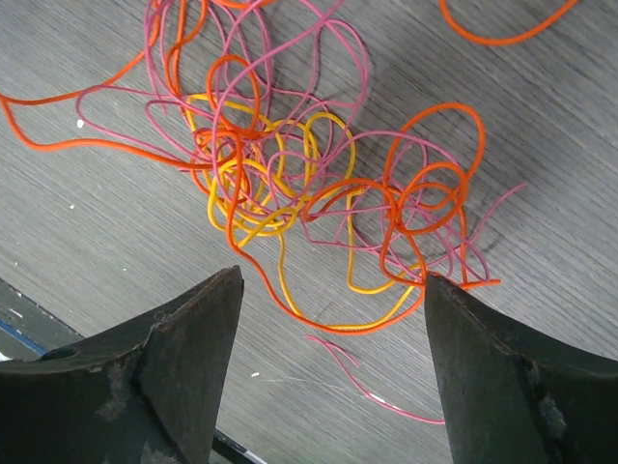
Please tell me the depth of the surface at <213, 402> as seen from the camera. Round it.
Looks like 12 centimetres.
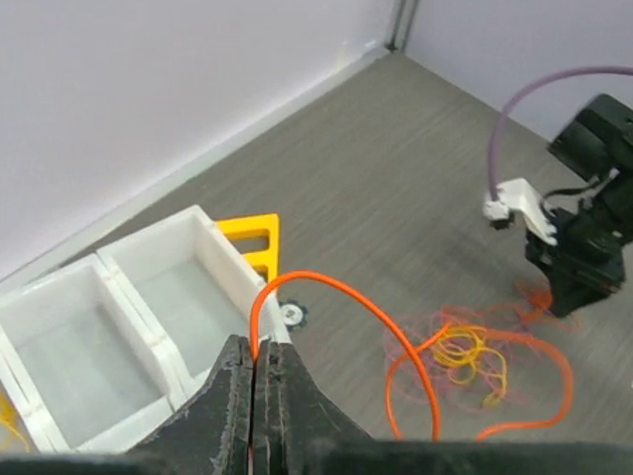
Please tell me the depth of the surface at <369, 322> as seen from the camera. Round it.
Looks like 69 centimetres.
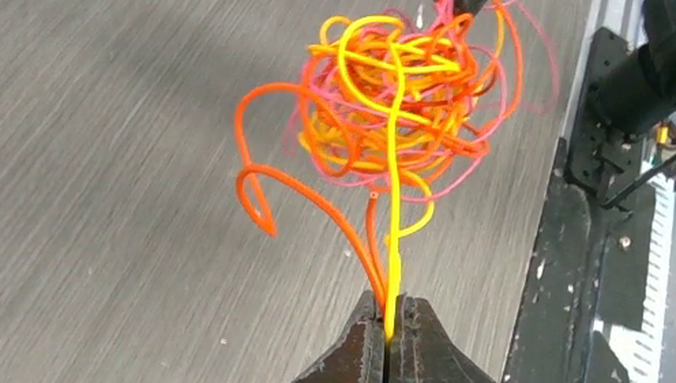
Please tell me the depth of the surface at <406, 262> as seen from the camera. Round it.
Looks like 39 centimetres.
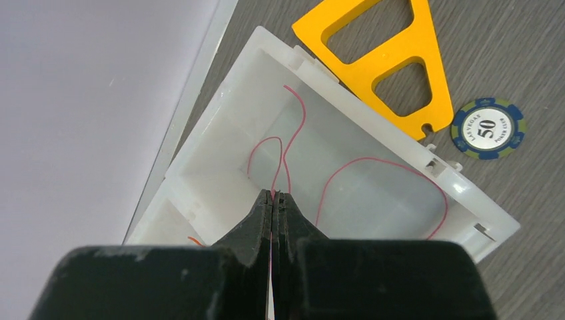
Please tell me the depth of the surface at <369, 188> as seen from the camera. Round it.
Looks like 21 centimetres.
